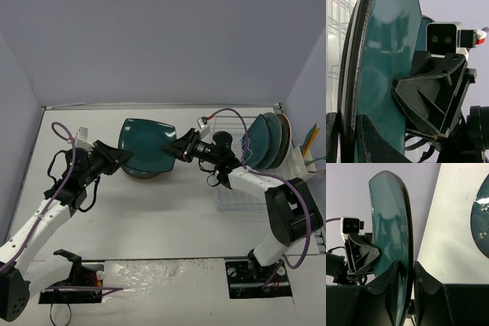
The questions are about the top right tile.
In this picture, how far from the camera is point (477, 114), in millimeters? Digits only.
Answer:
371
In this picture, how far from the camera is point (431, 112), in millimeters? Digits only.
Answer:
289
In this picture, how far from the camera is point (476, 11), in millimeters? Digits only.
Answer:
840
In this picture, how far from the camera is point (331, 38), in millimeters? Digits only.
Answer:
569
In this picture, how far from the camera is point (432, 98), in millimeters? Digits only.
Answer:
295
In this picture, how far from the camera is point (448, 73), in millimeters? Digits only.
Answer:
299
